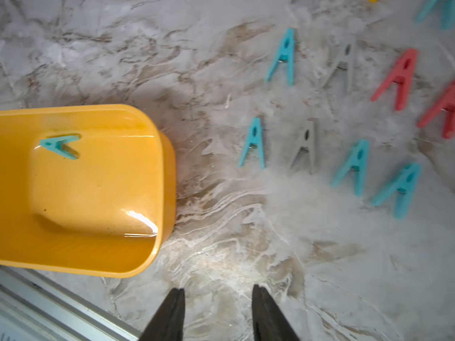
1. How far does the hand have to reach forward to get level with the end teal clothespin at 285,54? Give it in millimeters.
Approx. 199 mm.
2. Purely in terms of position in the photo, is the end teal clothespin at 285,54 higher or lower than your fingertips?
In the photo, the end teal clothespin at 285,54 appears higher than the fingertips.
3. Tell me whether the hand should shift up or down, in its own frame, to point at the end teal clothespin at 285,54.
It's up.
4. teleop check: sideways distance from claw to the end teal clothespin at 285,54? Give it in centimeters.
7.1 cm to the right, roughly.
